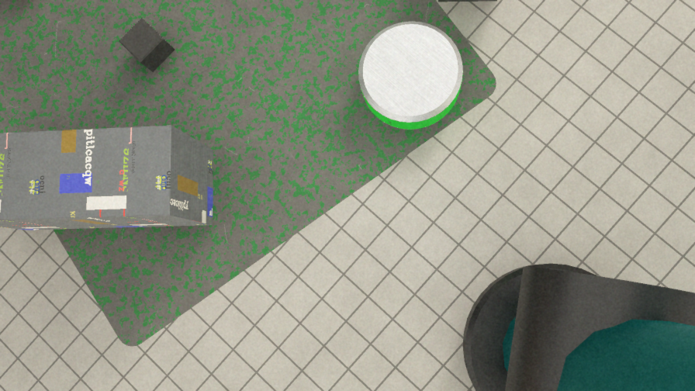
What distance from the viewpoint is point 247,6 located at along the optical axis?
579mm

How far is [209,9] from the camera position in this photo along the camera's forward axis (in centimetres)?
58.3

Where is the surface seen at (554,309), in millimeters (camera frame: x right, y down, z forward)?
(107, 59, 331)

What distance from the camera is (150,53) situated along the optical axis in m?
0.556

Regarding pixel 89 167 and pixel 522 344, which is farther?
pixel 89 167

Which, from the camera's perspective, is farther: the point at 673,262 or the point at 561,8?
the point at 561,8

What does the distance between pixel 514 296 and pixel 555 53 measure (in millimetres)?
210

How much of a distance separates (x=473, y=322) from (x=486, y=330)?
0.46 inches

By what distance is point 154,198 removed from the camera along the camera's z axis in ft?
1.525

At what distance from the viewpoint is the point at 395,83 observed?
0.519m

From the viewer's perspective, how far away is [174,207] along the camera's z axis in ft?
1.552

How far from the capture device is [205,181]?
1.777ft

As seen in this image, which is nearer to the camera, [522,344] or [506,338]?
[522,344]

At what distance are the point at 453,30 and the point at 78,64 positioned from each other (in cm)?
34.3

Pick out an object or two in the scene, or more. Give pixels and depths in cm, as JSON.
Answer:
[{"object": "can", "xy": [410, 74], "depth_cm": 51.8}, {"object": "box", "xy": [105, 178], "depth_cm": 47.1}, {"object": "block", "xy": [146, 45], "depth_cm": 55.4}]

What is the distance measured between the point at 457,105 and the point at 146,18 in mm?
295

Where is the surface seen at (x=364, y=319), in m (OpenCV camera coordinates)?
(0.015, 0.103, 0.534)

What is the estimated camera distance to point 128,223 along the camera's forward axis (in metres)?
0.522
